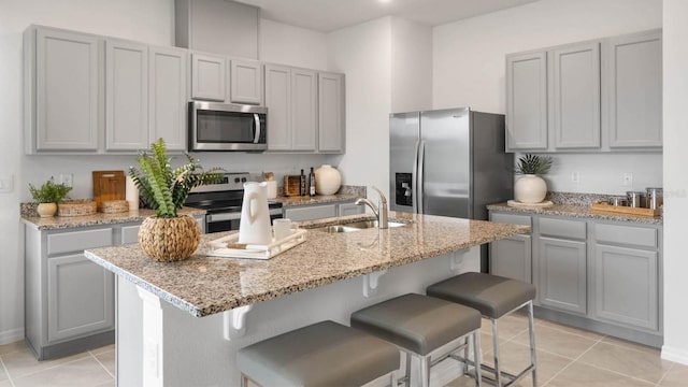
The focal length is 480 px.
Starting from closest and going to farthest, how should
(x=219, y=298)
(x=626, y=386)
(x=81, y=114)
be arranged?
(x=219, y=298), (x=626, y=386), (x=81, y=114)

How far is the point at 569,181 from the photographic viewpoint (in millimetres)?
4184

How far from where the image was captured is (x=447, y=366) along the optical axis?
2.80m

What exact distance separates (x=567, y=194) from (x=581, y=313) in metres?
1.07

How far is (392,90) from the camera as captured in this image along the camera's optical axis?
4.80 meters

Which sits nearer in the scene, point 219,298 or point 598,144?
point 219,298

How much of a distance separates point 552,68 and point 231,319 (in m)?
3.33

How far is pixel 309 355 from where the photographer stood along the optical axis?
1569 mm

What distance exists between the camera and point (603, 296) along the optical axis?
350cm

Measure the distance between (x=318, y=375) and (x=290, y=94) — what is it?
11.9 ft

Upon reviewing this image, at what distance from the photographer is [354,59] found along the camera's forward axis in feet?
16.8

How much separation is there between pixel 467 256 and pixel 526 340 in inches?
39.1

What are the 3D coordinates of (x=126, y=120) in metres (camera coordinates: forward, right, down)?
(3.65, -1.64, -0.55)

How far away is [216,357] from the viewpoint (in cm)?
176

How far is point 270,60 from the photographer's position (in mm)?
4961

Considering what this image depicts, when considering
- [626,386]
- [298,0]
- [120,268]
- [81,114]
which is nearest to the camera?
[120,268]

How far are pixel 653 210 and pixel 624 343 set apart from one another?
948 millimetres

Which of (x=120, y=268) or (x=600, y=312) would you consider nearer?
(x=120, y=268)

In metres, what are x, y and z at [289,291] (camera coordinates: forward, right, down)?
(1.50, -0.17, 0.30)

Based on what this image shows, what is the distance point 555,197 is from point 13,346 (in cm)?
438

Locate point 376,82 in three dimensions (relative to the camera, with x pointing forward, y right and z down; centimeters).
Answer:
(489, 33, -112)

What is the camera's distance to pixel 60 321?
316cm

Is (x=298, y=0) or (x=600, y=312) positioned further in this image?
(x=298, y=0)
